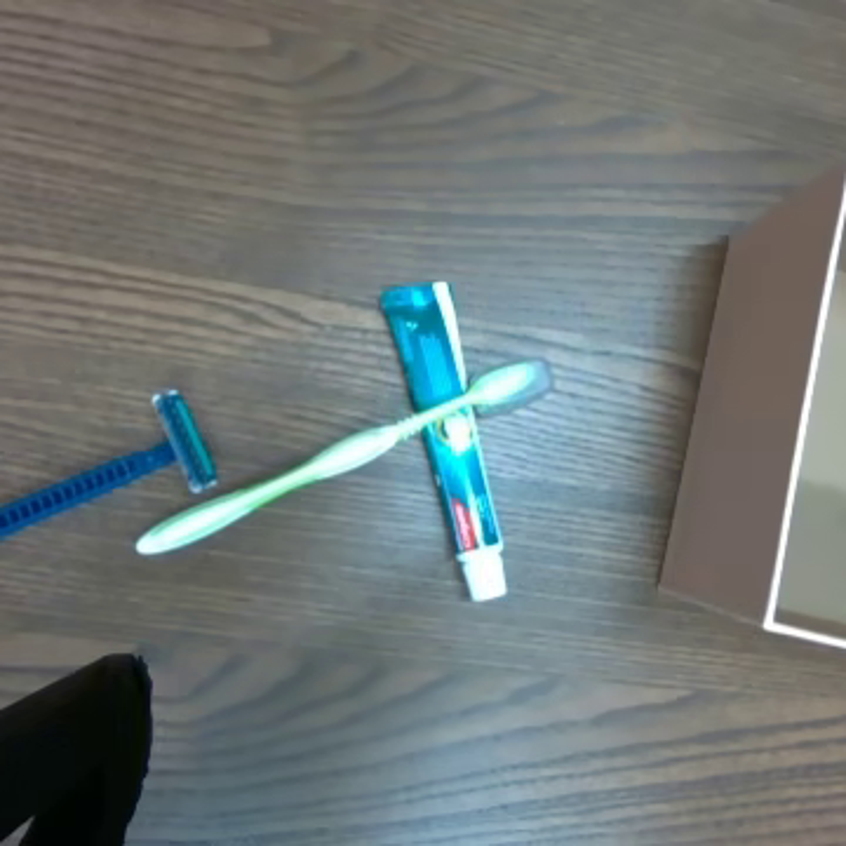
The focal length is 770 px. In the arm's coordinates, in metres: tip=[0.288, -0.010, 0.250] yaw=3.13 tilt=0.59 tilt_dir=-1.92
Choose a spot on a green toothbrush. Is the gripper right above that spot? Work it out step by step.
Green toothbrush: pixel (327, 473)
Going straight down, the gripper lands at: (402, 550)
Offset right in the picture ≈ -0.033 m
Offset up in the picture ≈ 0.034 m
Picture right, in the arm's axes = (cos(yaw), sin(yaw)) = (cos(3.13), sin(3.13)) = (-1.000, 0.012)
Picture up, in the arm's axes = (-sin(yaw), cos(yaw)) = (-0.012, -1.000)
Move = offset right · picture right + offset up · picture up = -0.033 · (-1.000, 0.012) + 0.034 · (-0.012, -1.000) = (0.033, -0.034) m
New position = tip + move = (0.288, -0.010) + (0.033, -0.034) = (0.321, -0.044) m
Length of the move = √(0.033² + (-0.034)²) = 0.047 m
Lined up (within 0.02 m)? 0.047 ≥ 0.02, so no
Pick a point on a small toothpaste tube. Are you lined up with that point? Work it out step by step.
Small toothpaste tube: pixel (445, 447)
Going straight down, the gripper lands at: (402, 550)
Offset right in the picture ≈ 0.016 m
Offset up in the picture ≈ 0.046 m
Picture right, in the arm's axes = (cos(yaw), sin(yaw)) = (cos(3.13), sin(3.13)) = (-1.000, 0.012)
Picture up, in the arm's axes = (-sin(yaw), cos(yaw)) = (-0.012, -1.000)
Move = offset right · picture right + offset up · picture up = 0.016 · (-1.000, 0.012) + 0.046 · (-0.012, -1.000) = (-0.017, -0.046) m
New position = tip + move = (0.288, -0.010) + (-0.017, -0.046) = (0.271, -0.056) m
Length of the move = √((-0.017)² + (-0.046)²) = 0.049 m
Lined up (within 0.02 m)? 0.049 ≥ 0.02, so no
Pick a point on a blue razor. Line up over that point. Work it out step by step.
Blue razor: pixel (69, 485)
Going straight down, the gripper lands at: (402, 550)
Offset right in the picture ≈ -0.138 m
Offset up in the picture ≈ 0.027 m
Picture right, in the arm's axes = (cos(yaw), sin(yaw)) = (cos(3.13), sin(3.13)) = (-1.000, 0.012)
Picture up, in the arm's axes = (-sin(yaw), cos(yaw)) = (-0.012, -1.000)
Move = offset right · picture right + offset up · picture up = -0.138 · (-1.000, 0.012) + 0.027 · (-0.012, -1.000) = (0.138, -0.029) m
New position = tip + move = (0.288, -0.010) + (0.138, -0.029) = (0.426, -0.039) m
Length of the move = √(0.138² + (-0.029)²) = 0.141 m
Already lined up (within 0.02 m)? 0.141 ≥ 0.02, so no
